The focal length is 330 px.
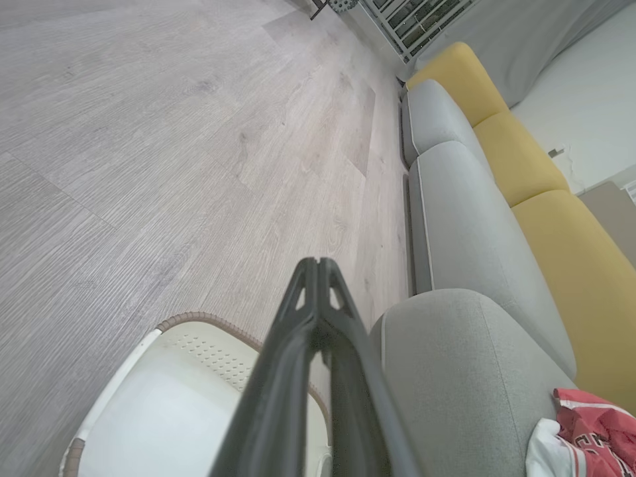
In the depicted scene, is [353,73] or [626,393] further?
[353,73]

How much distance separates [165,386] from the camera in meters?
0.43

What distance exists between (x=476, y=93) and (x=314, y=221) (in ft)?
7.67

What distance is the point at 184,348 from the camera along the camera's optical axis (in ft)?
1.46

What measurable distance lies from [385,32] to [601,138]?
7.618 feet

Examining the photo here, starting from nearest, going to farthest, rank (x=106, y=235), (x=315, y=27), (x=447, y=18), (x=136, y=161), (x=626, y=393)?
1. (x=106, y=235)
2. (x=136, y=161)
3. (x=626, y=393)
4. (x=315, y=27)
5. (x=447, y=18)

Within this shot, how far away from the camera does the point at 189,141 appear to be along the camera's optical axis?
749mm

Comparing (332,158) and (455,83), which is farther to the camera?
(455,83)

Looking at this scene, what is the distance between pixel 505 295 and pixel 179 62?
1.10 meters

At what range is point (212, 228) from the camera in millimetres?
681

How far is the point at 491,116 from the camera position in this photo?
8.519 feet

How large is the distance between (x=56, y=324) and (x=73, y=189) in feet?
0.72

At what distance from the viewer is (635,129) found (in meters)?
1.92

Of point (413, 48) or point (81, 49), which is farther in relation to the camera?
point (413, 48)

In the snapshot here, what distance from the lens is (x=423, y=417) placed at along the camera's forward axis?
0.55 m

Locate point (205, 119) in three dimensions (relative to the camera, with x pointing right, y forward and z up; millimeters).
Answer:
(-290, 823, 306)

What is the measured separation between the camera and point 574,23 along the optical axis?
9.046ft

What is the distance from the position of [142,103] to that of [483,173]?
1412 mm

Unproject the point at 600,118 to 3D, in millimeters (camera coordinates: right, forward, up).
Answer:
(2027, 2174, 858)

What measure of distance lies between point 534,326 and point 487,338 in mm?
445

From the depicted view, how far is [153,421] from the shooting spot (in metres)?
0.40

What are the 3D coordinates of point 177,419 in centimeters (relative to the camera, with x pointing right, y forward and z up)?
(-18.2, 42.3, -23.4)

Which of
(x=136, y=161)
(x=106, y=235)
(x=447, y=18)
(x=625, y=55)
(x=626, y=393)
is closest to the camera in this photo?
(x=106, y=235)
